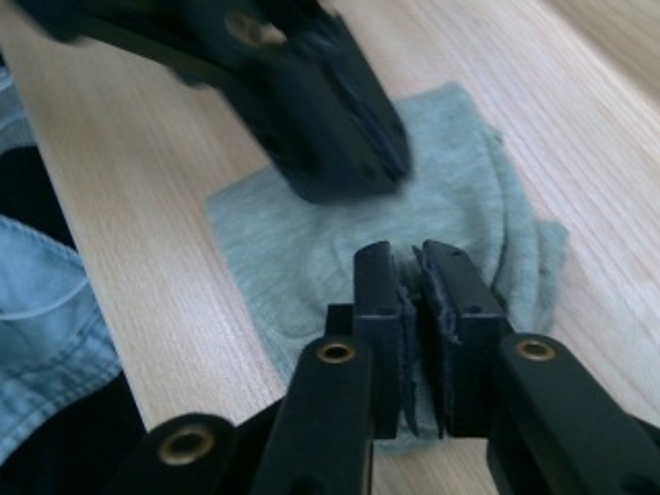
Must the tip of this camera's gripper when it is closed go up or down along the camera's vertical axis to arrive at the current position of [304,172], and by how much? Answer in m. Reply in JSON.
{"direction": "up", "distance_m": 0.023}

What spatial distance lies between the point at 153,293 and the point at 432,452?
3.65 inches

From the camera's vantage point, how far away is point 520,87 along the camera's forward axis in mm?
136

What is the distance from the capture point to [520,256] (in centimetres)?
9.0

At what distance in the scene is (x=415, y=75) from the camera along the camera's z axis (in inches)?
5.72

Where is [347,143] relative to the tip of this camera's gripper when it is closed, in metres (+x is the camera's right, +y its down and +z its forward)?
(-0.015, -0.028, -0.016)

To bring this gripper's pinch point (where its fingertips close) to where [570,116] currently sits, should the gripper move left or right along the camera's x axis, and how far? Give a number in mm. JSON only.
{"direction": "right", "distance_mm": 54}

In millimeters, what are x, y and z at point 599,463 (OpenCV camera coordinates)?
(25, 20, 39)

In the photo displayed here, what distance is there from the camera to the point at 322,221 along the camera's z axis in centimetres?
11.6

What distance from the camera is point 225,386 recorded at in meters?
0.127

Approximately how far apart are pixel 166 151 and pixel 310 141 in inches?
3.26

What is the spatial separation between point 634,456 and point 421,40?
0.466 feet

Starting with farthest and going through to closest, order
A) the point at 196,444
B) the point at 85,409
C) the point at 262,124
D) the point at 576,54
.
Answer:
the point at 85,409
the point at 576,54
the point at 262,124
the point at 196,444

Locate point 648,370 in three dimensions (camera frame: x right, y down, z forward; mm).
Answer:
(79, 30, 104)

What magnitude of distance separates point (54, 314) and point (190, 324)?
0.523 ft

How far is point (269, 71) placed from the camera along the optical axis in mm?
82

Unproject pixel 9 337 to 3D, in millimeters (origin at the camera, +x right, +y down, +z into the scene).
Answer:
(-162, 46, 242)

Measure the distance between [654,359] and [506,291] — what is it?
1.98 inches

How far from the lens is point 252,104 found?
8.5cm

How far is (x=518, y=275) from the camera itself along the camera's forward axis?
89 mm

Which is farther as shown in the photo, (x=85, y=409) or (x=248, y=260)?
(x=85, y=409)

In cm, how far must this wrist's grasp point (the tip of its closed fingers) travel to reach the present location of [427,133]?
3.8

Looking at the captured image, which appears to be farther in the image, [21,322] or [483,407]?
[21,322]

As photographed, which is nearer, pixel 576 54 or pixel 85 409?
pixel 576 54

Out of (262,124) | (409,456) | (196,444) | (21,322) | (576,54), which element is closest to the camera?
(196,444)

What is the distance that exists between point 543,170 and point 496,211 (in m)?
0.045

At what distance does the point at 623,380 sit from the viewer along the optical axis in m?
0.104
